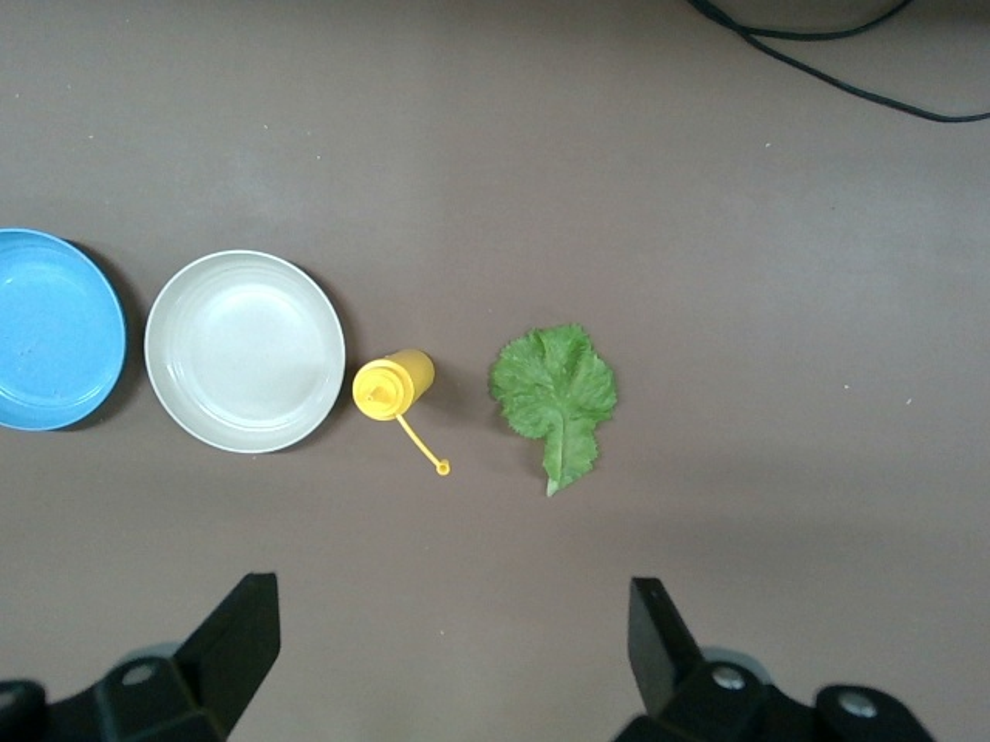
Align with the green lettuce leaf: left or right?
Right.

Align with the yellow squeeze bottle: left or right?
Left.

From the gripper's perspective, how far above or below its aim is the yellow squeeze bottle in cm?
Up 2.0 cm.

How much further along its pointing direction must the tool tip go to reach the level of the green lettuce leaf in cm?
42.4 cm.

